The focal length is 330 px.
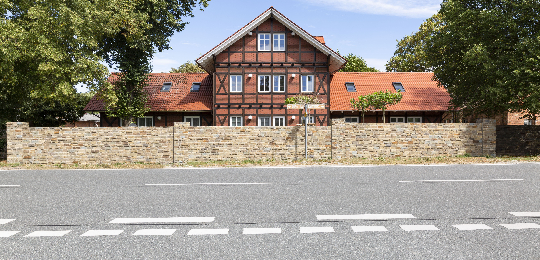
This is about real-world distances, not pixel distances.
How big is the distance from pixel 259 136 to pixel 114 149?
688 cm

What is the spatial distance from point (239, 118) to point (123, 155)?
9.86 m

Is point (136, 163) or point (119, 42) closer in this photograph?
point (136, 163)

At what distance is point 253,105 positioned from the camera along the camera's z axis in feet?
77.7

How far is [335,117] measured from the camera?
86.2ft

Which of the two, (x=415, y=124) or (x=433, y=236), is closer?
(x=433, y=236)

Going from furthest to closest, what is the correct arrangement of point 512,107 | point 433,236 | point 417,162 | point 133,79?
point 133,79
point 512,107
point 417,162
point 433,236

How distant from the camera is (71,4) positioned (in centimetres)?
1639

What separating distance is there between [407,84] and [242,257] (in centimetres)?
2814

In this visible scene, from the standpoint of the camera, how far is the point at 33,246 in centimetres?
394

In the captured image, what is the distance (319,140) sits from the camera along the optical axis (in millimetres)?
15977

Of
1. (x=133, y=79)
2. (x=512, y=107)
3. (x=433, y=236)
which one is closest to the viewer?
(x=433, y=236)

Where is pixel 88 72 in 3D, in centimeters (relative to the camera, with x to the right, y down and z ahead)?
(-926, -291, 1675)

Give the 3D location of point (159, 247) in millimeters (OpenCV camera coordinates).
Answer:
(-1312, 1386, 3891)

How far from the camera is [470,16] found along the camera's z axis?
17.4 metres

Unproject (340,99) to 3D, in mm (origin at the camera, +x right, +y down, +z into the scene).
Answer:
(5694, -2446, 26375)

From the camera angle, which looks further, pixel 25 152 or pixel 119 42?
pixel 119 42

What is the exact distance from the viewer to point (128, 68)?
2180 cm

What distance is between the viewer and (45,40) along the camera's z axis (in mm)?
15172

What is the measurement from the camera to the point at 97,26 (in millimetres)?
17156

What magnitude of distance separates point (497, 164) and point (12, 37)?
2191cm

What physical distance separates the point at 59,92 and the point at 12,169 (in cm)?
407

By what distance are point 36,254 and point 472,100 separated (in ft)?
70.0
